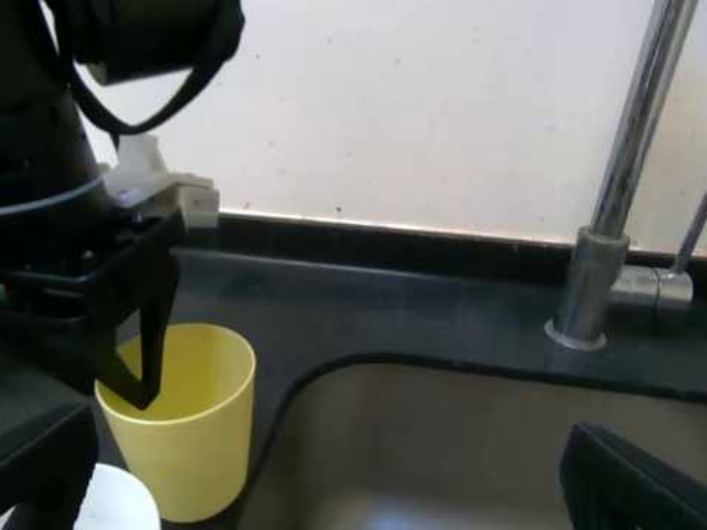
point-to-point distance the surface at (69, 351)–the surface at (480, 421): 0.28 metres
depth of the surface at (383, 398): 0.36 metres
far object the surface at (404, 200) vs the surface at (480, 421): the surface at (404, 200)
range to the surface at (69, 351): 0.18 metres
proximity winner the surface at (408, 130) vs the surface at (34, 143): the surface at (34, 143)
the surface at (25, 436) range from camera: 0.08 metres
